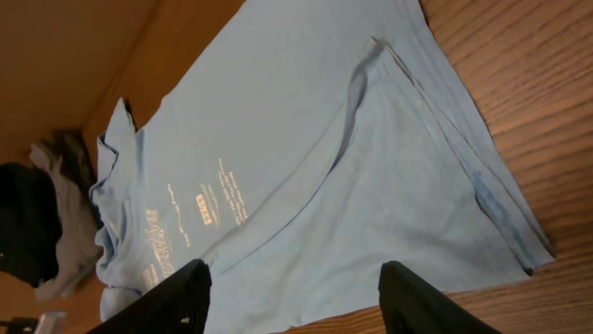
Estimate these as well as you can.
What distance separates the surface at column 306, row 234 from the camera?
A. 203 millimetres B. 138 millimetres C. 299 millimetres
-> C. 299 millimetres
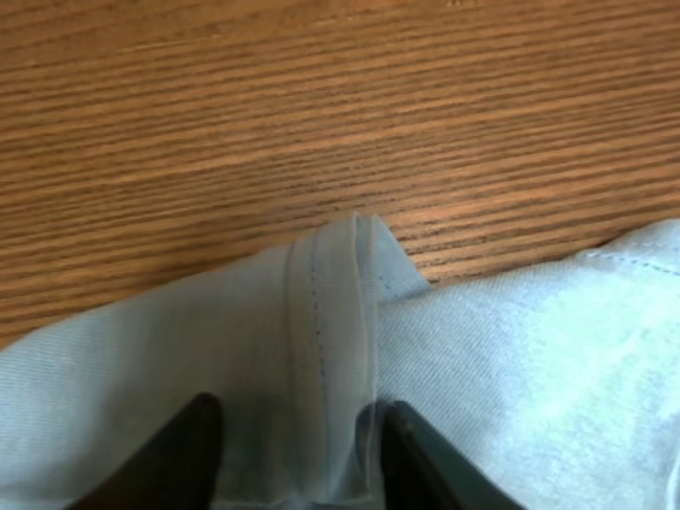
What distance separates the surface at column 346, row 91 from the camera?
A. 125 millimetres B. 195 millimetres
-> A. 125 millimetres
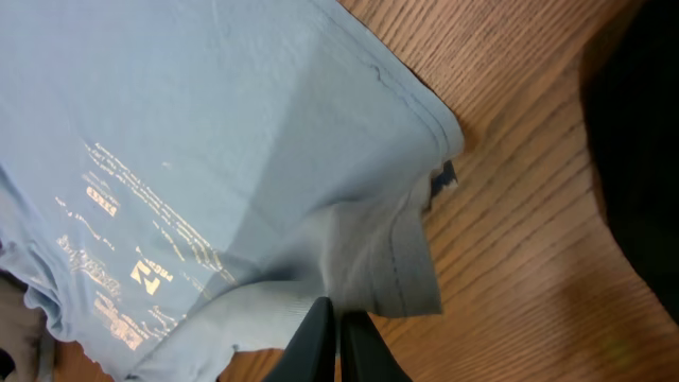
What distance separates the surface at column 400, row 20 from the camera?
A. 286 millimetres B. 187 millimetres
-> B. 187 millimetres
